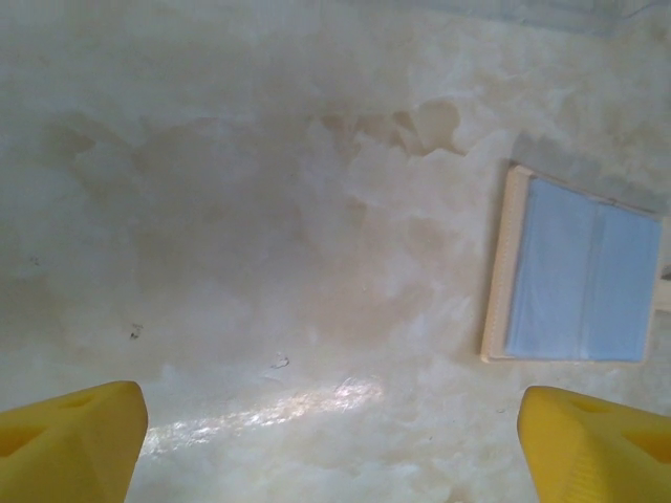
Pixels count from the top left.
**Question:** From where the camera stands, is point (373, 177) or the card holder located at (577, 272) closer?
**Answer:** Point (373, 177).

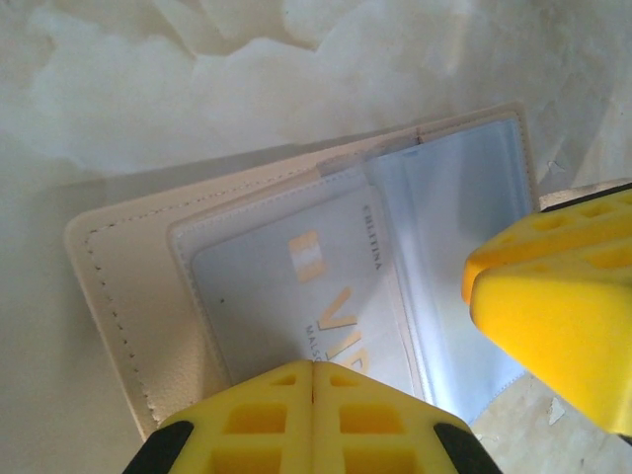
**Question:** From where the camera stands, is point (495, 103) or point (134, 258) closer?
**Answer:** Point (134, 258).

